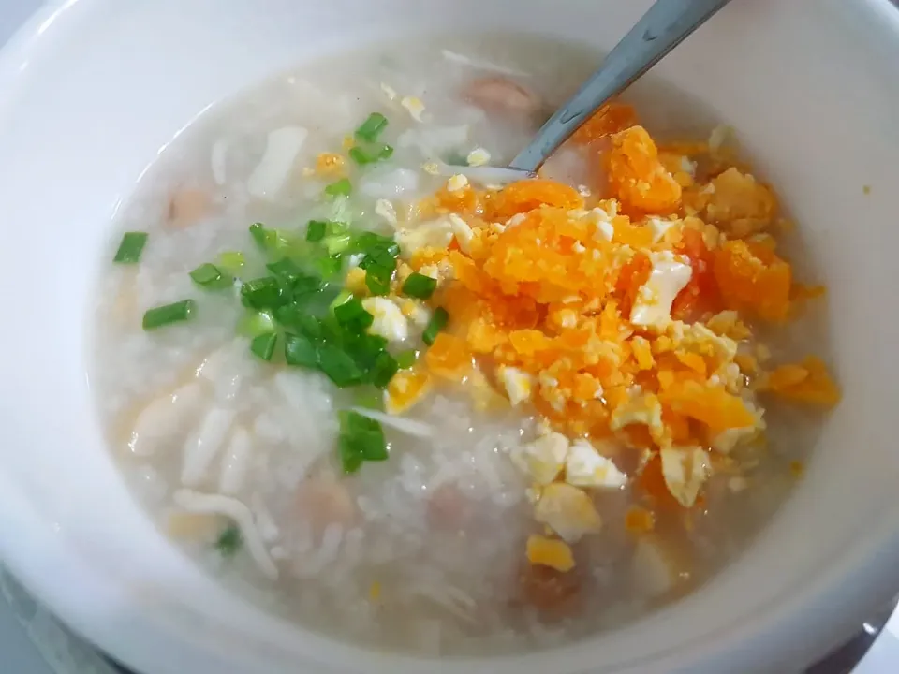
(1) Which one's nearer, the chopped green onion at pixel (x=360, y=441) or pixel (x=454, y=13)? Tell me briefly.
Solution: Looks like the chopped green onion at pixel (x=360, y=441).
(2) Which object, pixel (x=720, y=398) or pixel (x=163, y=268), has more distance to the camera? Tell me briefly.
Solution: Pixel (x=163, y=268) is the more distant one.
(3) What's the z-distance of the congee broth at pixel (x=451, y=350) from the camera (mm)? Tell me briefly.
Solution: I'd say 221 millimetres.
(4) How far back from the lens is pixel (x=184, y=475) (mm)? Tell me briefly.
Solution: Approximately 216 millimetres.
